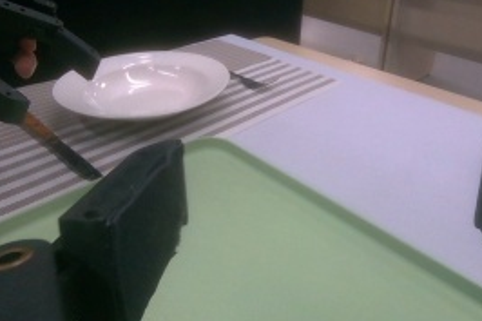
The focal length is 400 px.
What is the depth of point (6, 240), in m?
0.303
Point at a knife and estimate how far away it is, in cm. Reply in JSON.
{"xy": [60, 147], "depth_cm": 42.0}
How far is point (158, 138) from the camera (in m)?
0.450
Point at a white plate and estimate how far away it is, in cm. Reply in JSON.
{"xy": [142, 84], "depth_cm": 54.9}
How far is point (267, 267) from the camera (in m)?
0.294
